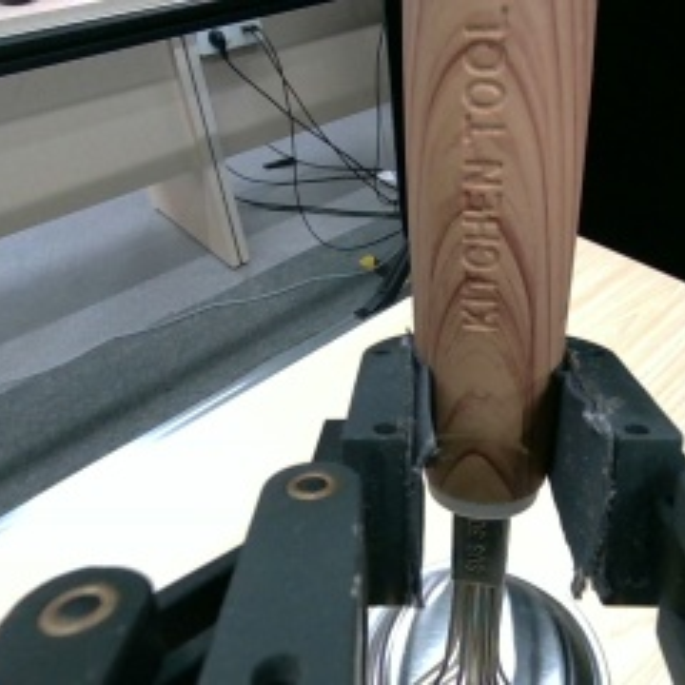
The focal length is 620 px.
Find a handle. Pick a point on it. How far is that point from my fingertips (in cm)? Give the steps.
Where the fingertips would meet: pixel (490, 378), depth ~ 11.2 cm
Handle: pixel (498, 52), depth ~ 8.0 cm
Forward = object depth - fingertip depth = 8.0 - 11.2 = -3.2 cm
Right of the fingertips ~ -0.2 cm
Down from the fingertips ~ -4.4 cm
Distance = sqrt(forward**2 + right**2 + down**2) = sqrt((-3.2)**2 + (-0.2)**2 + (-4.4)**2) = 5.4 cm
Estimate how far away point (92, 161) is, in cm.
143.3
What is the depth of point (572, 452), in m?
0.090
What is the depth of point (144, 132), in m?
1.480
